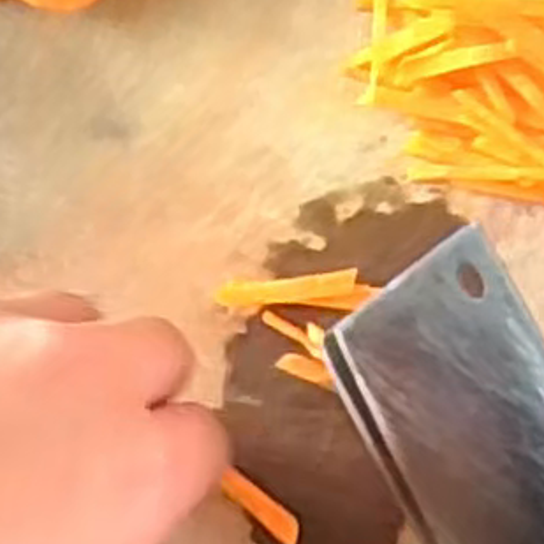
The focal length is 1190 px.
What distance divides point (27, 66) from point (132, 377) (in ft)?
0.49

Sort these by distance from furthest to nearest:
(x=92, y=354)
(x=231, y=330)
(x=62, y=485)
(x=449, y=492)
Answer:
(x=231, y=330) > (x=449, y=492) > (x=92, y=354) > (x=62, y=485)

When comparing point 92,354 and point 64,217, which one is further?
point 64,217

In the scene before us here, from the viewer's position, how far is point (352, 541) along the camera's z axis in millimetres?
317

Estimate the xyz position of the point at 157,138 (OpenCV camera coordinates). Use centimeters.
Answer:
(-3.3, -3.9, 34.6)

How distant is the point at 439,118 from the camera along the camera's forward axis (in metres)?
0.34

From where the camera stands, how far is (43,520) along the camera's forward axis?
0.650 feet

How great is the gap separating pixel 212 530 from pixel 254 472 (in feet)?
0.06

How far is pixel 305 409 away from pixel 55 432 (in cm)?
13.2

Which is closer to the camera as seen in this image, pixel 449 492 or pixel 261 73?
pixel 449 492

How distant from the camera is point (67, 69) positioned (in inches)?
13.84

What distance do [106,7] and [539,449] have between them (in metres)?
0.19

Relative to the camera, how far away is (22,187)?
340 millimetres

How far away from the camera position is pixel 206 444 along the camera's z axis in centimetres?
24.9

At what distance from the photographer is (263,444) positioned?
1.058ft

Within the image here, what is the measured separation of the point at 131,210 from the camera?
340mm

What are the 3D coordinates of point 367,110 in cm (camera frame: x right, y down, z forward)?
(2.8, -4.7, 34.6)

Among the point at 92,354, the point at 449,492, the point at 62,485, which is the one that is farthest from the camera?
the point at 449,492

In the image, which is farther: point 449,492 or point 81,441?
point 449,492

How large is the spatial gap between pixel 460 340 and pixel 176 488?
72mm

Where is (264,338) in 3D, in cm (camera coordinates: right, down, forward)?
(-0.2, 1.9, 33.1)

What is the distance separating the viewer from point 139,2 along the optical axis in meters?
0.36

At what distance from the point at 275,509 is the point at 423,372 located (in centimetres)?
6.7
